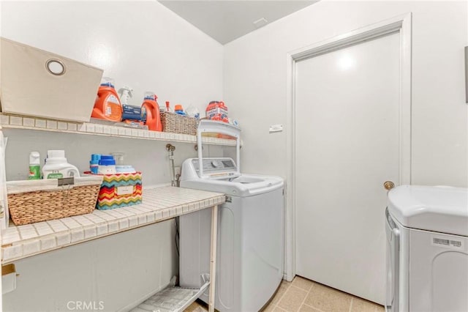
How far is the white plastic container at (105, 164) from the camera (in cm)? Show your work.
Edge pixels: (107, 154), (107, 174)
Actual size: about 10.2 cm
Size in the image = 174 - 154 = 20 px
Focal length: about 200 px
Depth = focal length * actual size / size in the image = 200 * 10.2 / 20 = 102.0 cm
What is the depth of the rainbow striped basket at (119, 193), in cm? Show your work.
Edge pixels: (99, 191), (142, 191)
Actual size: about 21.6 cm
Size in the image = 142 - 99 = 43 px
Depth = focal length * actual size / size in the image = 200 * 21.6 / 43 = 100.5 cm
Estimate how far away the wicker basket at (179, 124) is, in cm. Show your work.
Edge pixels: (160, 120), (197, 125)
Actual size: about 28.1 cm
Size in the image = sqrt((197 - 160)^2 + (125 - 120)^2) = 37 px
Depth = focal length * actual size / size in the image = 200 * 28.1 / 37 = 151.9 cm
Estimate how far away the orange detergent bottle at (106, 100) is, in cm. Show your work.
Edge pixels: (106, 77), (106, 120)
Actual size: about 24.2 cm
Size in the image = 120 - 77 = 43 px
Depth = focal length * actual size / size in the image = 200 * 24.2 / 43 = 112.6 cm
